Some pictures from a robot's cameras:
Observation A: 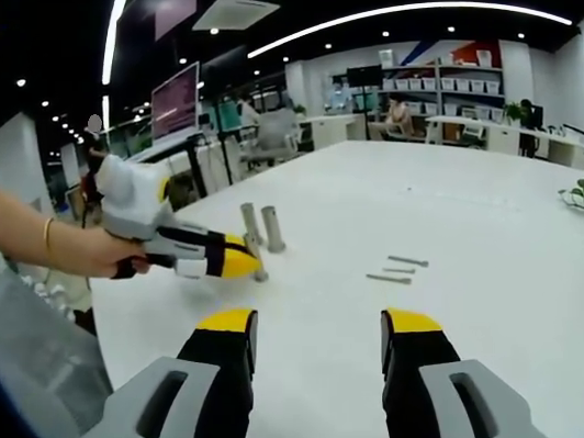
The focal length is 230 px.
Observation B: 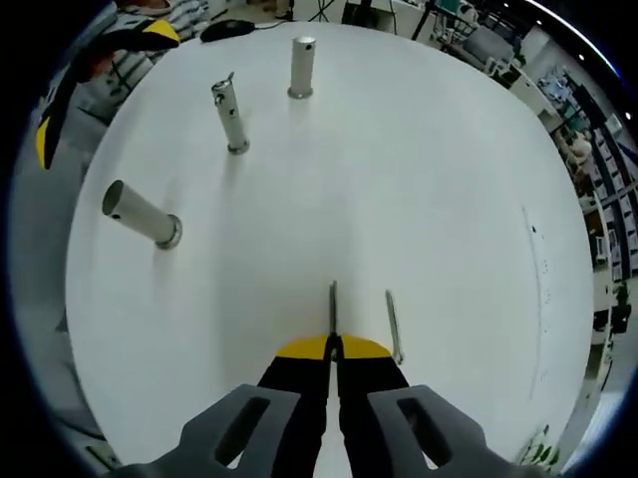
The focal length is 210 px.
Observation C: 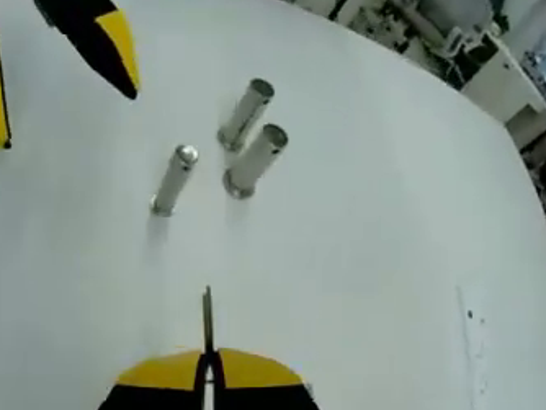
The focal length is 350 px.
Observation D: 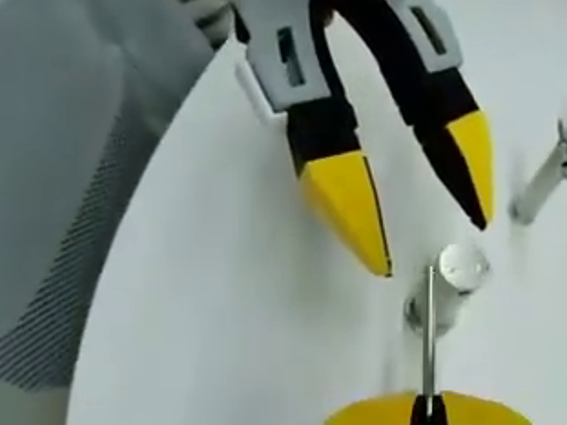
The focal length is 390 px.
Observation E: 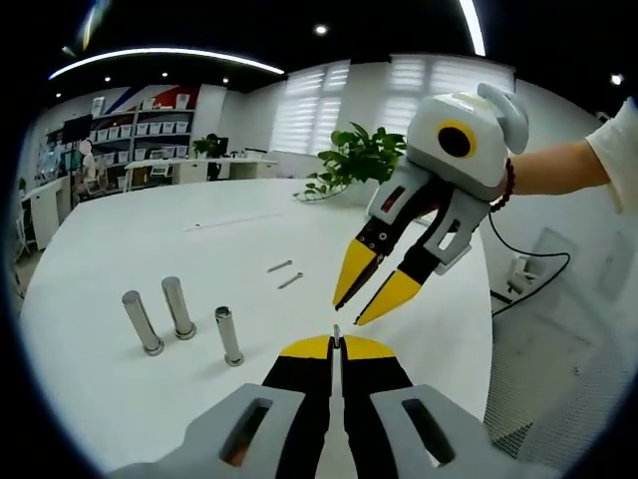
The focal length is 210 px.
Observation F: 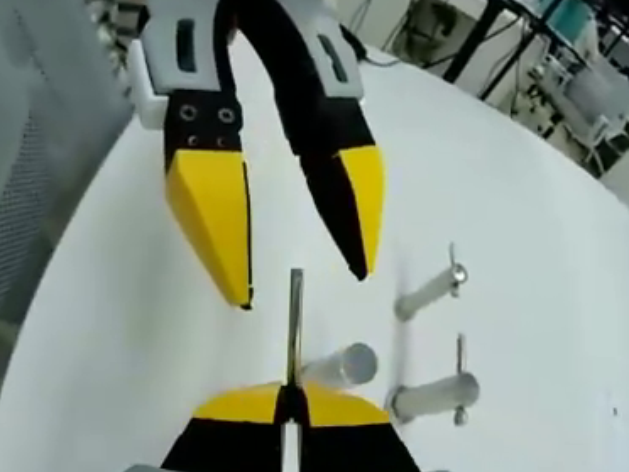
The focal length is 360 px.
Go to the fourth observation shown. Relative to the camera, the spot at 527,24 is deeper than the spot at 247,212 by 82 millimetres.
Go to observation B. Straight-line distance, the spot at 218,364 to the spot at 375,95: 290 millimetres.
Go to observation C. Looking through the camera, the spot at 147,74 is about 283 millimetres away.
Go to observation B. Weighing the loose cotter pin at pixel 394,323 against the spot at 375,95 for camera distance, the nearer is the loose cotter pin at pixel 394,323.
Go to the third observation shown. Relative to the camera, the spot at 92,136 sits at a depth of 228 millimetres.
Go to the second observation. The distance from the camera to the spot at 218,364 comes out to 109 millimetres.
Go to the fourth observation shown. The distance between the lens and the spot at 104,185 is 238 millimetres.
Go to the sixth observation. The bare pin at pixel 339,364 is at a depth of 150 millimetres.
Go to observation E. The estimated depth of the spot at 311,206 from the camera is 738 millimetres.
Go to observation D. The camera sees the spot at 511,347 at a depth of 160 millimetres.
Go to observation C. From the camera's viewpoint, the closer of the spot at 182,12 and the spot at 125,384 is the spot at 125,384.
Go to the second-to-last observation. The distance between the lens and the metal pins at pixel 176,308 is 148 millimetres.
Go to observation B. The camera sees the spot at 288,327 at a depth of 124 millimetres.
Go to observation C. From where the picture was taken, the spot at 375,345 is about 265 millimetres away.
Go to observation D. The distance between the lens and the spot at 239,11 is 136 millimetres.
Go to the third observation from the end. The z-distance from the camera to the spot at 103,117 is 237 millimetres.
